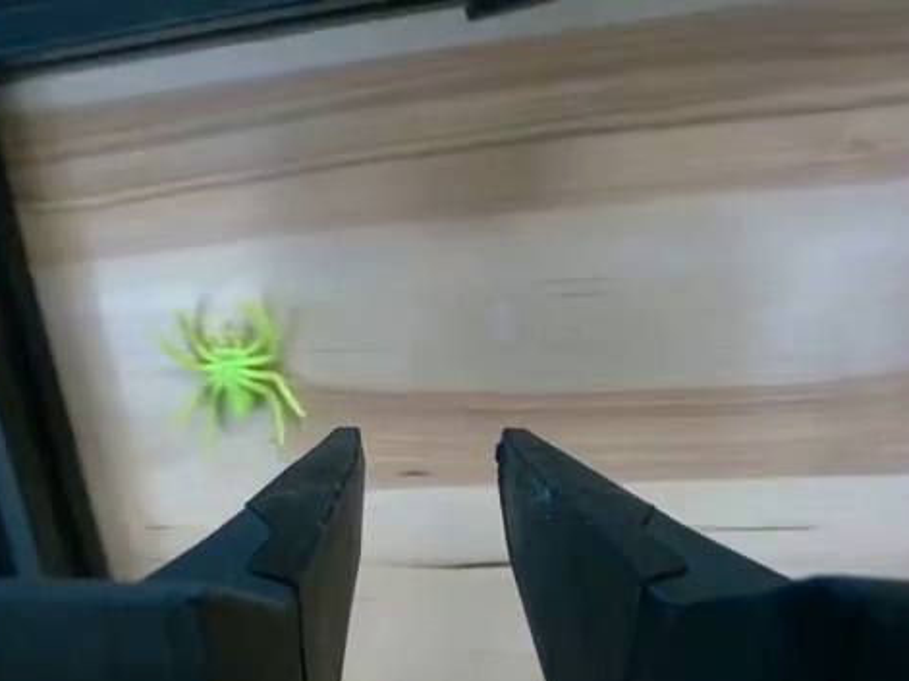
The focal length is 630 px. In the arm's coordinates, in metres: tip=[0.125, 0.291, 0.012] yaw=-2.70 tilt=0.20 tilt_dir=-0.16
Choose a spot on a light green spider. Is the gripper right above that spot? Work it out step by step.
Light green spider: at (232, 357)
Where the gripper would land: (447, 419)
Error right in the picture ~ -0.046 m
Error up in the picture ~ 0.012 m
Picture right, in the arm's axes = (cos(yaw), sin(yaw)) = (cos(-2.70), sin(-2.70)) = (-0.904, -0.427)
Picture up, in the arm's axes = (-sin(yaw), cos(yaw)) = (0.427, -0.904)
Move = error right * picture right + error up * picture up = -0.046 * (-0.904, -0.427) + 0.012 * (0.427, -0.904) = (0.047, 0.009) m
Goal = tip + move = (0.125, 0.291) + (0.047, 0.009) = (0.172, 0.300) m
Length of the move = sqrt(0.047**2 + 0.009**2) = 0.048 m
Lined up (within 0.02 m)? 0.048 >= 0.02, so no
